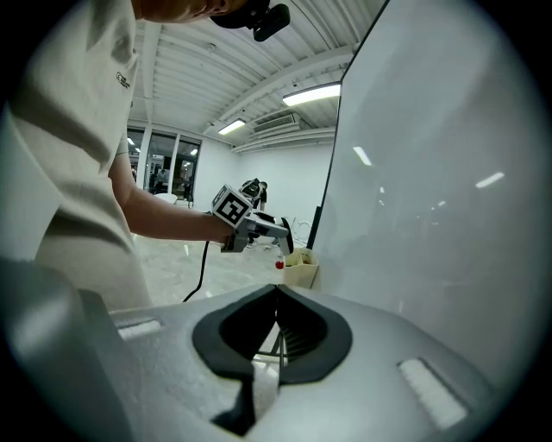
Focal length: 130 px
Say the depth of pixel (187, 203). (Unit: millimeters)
3910
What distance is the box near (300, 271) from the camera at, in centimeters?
38
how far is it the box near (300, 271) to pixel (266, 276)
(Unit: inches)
64
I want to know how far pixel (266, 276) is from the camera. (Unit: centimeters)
182
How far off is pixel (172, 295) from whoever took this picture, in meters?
1.03
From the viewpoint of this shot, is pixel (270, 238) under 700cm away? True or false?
True
